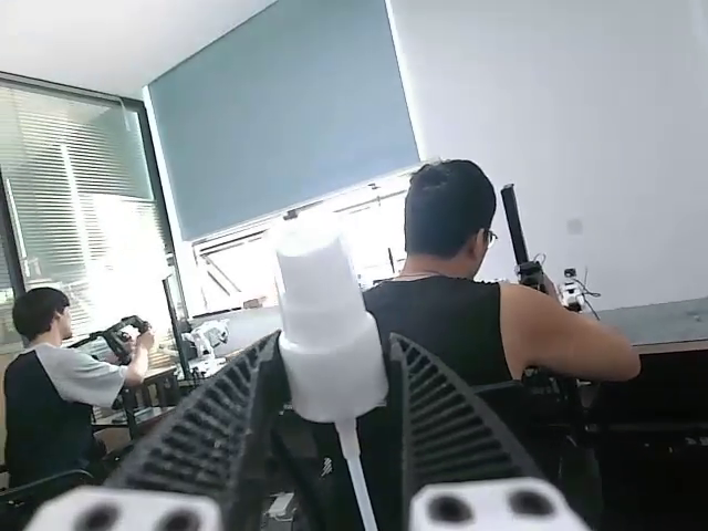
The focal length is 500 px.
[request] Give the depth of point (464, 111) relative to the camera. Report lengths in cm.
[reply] Point (464, 111) sits about 233.0 centimetres away.
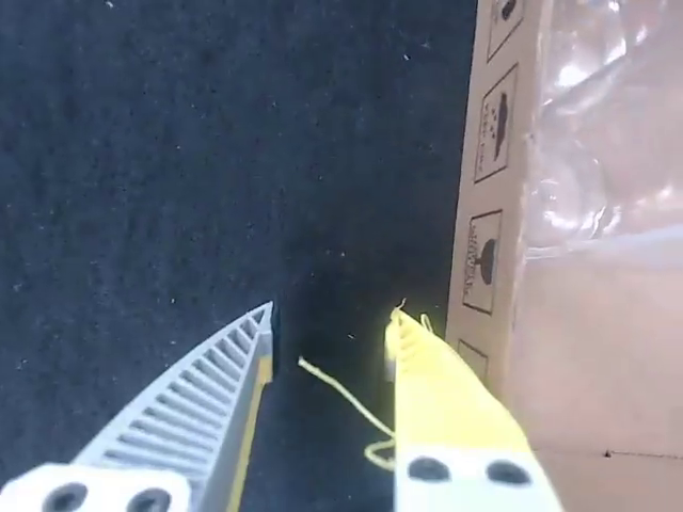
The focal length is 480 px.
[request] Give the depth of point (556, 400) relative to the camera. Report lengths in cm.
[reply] Point (556, 400) sits about 14.7 centimetres away.
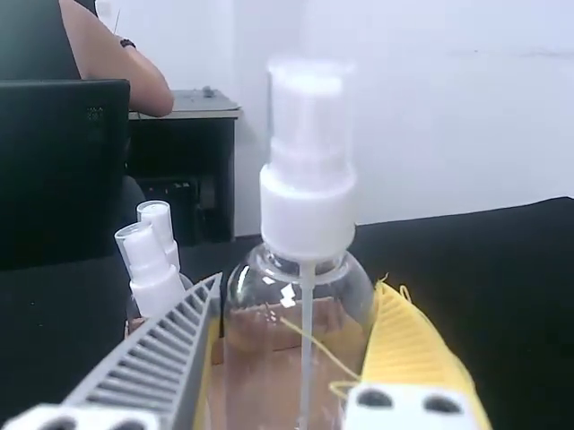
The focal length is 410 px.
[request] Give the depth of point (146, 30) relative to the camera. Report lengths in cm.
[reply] Point (146, 30) sits about 190.3 centimetres away.
